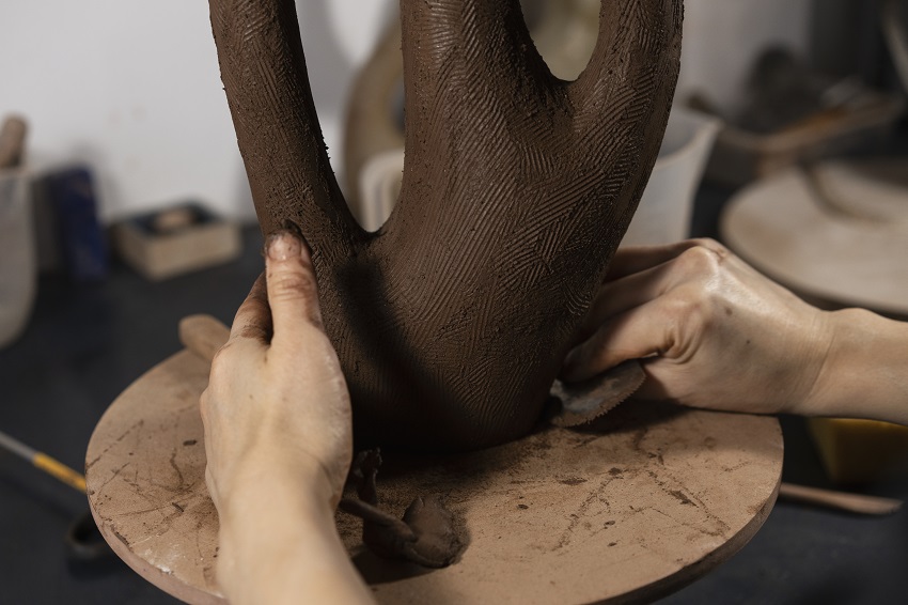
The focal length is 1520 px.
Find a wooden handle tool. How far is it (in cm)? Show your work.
Pixel: (839, 500)
Endpoints: (779, 491), (899, 508)
Apparent size = √((899 − 779)² + (508 − 491)²) = 121 px
Physical size ≈ 8.0 cm
Depth = focal length × physical size ÷ apparent size = 1520 × 8.0 ÷ 121 = 100.5 cm
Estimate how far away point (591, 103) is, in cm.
70.9
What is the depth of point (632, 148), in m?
0.717
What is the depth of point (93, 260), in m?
1.400
